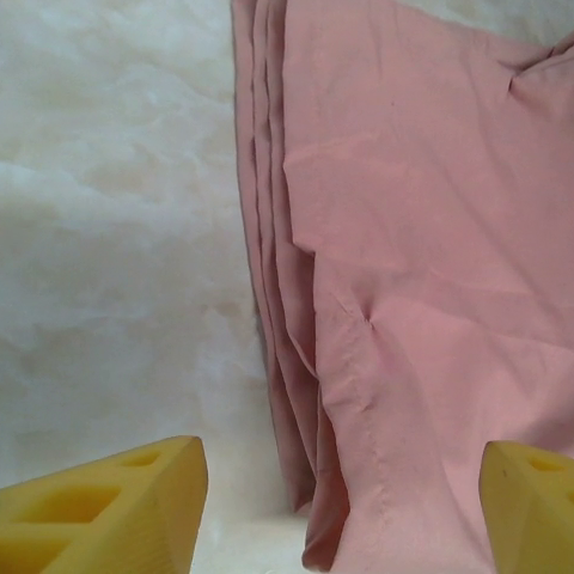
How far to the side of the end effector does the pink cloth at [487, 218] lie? Right: 92 millimetres
